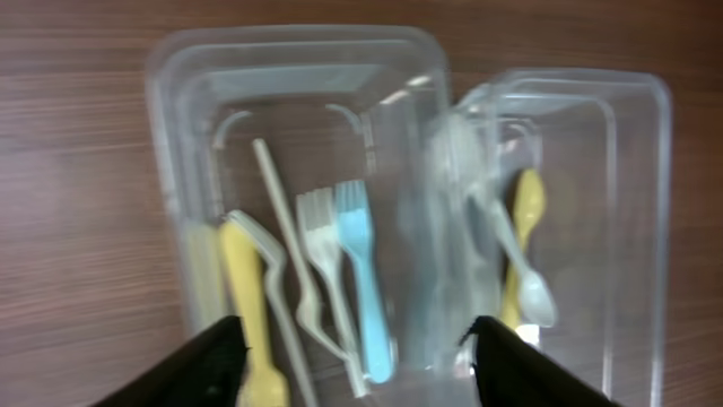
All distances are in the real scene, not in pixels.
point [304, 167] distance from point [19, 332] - 0.199 m
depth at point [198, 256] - 0.244 m
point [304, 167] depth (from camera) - 0.260 m
